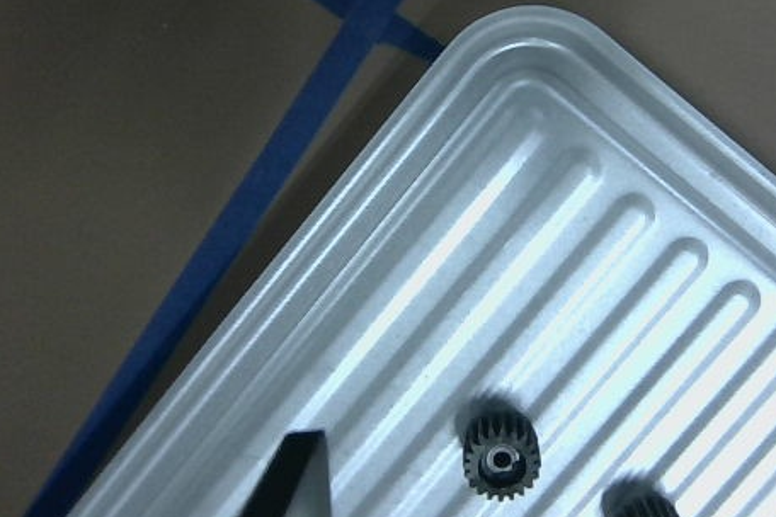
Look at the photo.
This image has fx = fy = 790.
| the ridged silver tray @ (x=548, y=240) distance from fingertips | 7.0 cm |
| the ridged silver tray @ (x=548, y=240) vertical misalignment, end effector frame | up 2.8 cm |
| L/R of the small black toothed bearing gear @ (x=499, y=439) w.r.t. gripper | left |
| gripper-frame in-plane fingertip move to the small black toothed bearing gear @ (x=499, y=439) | left 1.4 cm; down 2.4 cm |
